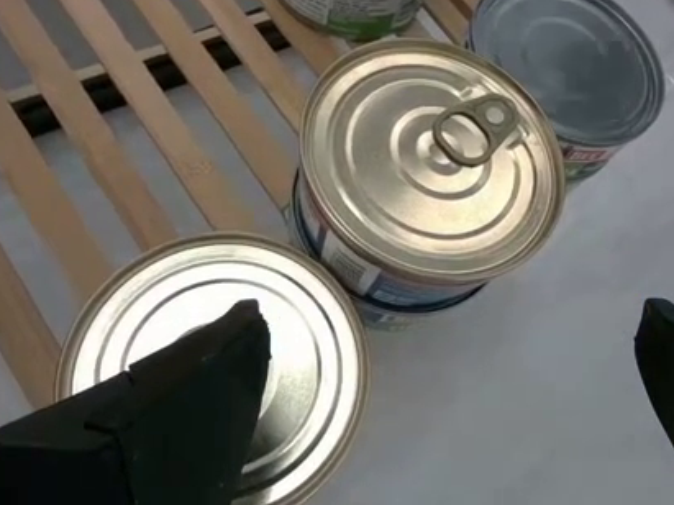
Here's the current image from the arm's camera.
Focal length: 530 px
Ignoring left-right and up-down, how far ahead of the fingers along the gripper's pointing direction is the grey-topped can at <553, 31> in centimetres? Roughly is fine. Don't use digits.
fourteen centimetres
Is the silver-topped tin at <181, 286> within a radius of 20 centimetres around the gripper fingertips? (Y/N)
Y
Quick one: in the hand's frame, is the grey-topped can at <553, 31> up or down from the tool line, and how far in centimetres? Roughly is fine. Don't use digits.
up: six centimetres
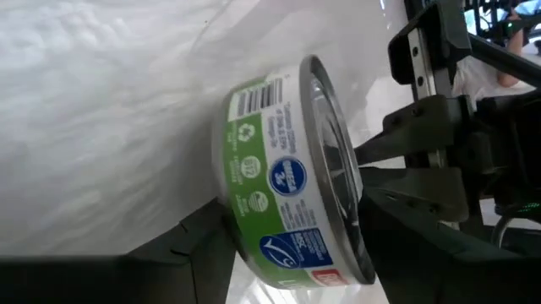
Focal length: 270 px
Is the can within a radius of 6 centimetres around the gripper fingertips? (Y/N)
Y
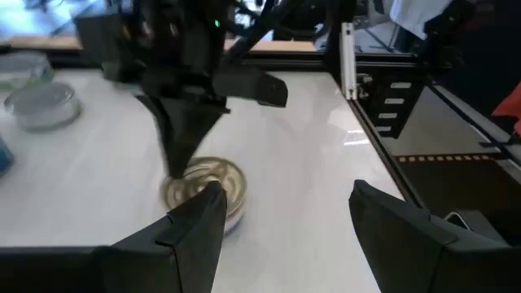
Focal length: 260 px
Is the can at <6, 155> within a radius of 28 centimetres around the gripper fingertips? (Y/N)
N
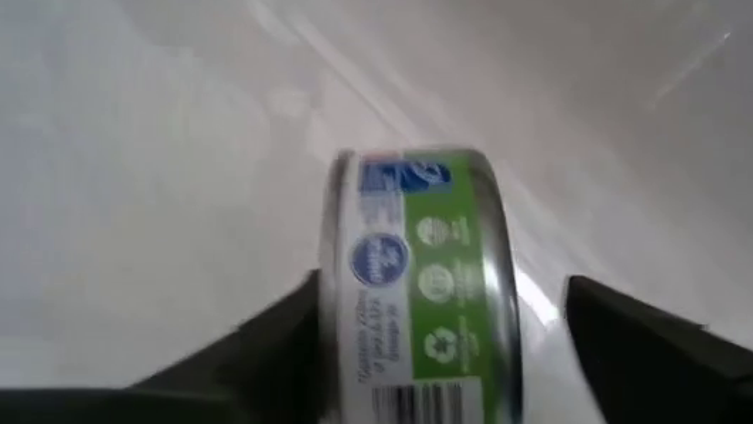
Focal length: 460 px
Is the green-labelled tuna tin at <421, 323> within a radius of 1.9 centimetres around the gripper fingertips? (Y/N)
N
